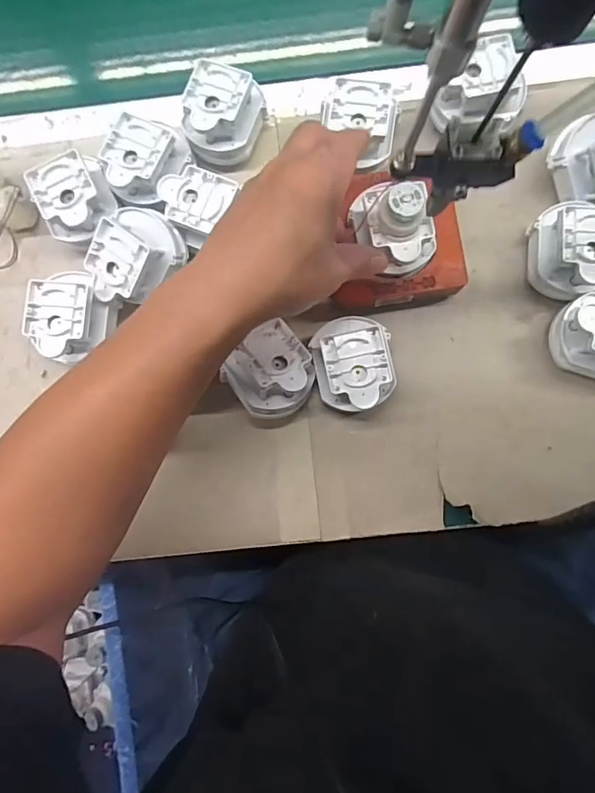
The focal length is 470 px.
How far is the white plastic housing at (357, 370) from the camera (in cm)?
35.4
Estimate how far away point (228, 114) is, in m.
0.354
